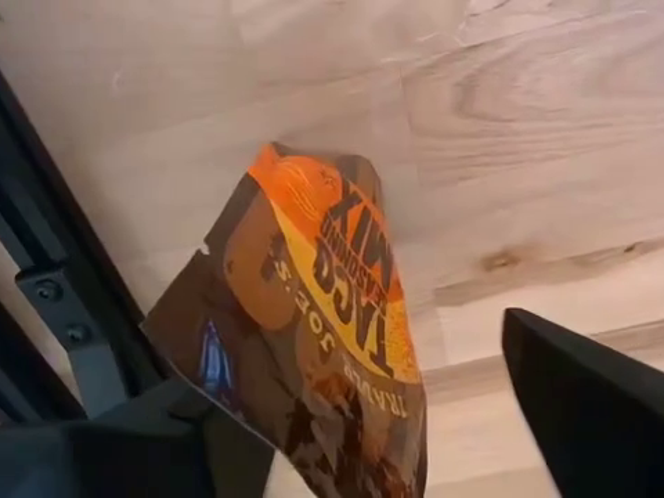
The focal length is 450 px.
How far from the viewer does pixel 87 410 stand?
18.3cm

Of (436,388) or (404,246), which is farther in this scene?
(436,388)

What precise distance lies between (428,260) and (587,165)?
0.072 m

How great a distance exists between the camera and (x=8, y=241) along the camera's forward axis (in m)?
0.163

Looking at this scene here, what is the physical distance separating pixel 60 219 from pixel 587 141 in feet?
0.642

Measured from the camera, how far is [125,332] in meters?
0.189

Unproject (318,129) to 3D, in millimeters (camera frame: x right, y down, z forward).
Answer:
(-5, -43, 161)

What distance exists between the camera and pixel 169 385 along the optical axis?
70 millimetres

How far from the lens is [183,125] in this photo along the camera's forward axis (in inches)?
6.29

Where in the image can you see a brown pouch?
[313,325]

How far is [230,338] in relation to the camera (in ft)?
0.225

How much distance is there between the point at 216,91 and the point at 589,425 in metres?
0.143

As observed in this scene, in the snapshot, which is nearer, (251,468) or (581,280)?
(251,468)

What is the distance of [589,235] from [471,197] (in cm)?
5.7

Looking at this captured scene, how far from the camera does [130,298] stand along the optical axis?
7.63 inches

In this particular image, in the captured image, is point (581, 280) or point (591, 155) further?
point (581, 280)

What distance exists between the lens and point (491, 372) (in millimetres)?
222

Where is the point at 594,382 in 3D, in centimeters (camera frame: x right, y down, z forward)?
(4.1, 2.1, 6.8)
